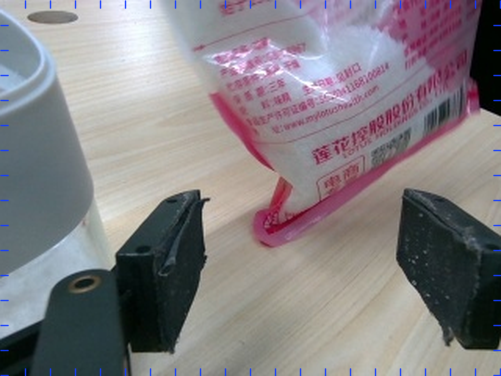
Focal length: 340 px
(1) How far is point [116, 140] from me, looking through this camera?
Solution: 9.1 inches
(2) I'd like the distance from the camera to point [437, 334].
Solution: 5.8 inches
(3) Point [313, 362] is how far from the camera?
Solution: 5.3 inches
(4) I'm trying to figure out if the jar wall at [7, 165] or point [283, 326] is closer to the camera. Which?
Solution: the jar wall at [7, 165]
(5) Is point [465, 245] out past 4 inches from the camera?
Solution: no
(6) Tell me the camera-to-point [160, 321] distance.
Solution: 2.8 inches
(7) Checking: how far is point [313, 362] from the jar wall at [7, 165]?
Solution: 4.9 inches
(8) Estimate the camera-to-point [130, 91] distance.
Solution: 11.1 inches
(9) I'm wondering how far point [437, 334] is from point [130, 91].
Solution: 10.6 inches
